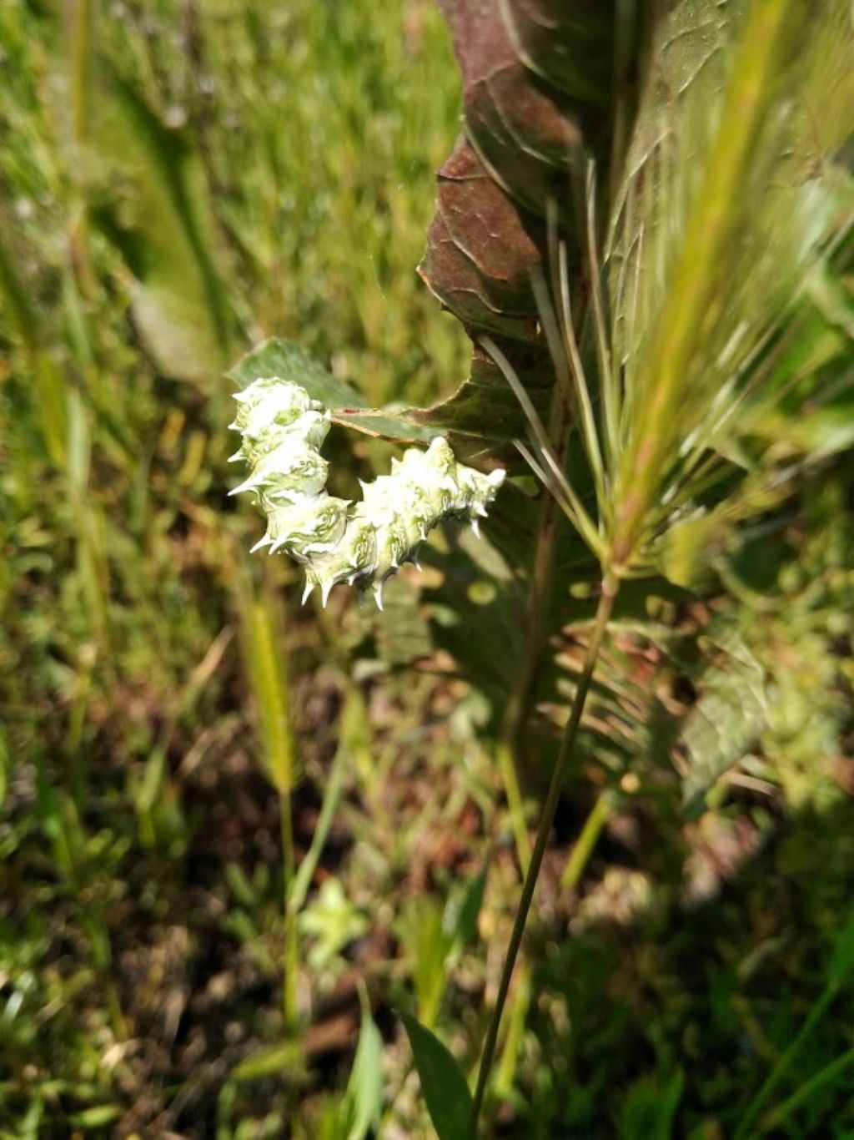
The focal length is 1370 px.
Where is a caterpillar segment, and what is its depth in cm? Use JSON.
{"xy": [339, 520], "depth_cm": 16.0}
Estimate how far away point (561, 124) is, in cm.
15.7
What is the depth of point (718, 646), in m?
0.22
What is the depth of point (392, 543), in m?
0.16
